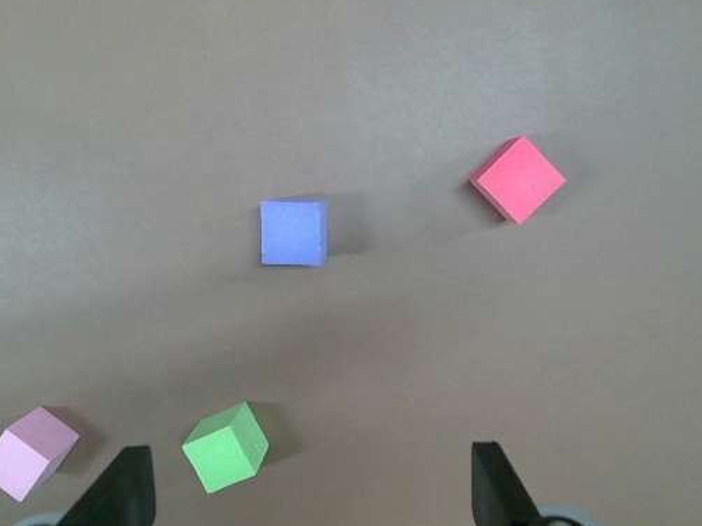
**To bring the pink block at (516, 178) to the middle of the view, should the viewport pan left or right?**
right

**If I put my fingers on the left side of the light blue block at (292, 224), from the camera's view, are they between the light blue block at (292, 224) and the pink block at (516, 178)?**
no

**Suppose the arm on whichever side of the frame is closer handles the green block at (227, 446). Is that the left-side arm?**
yes

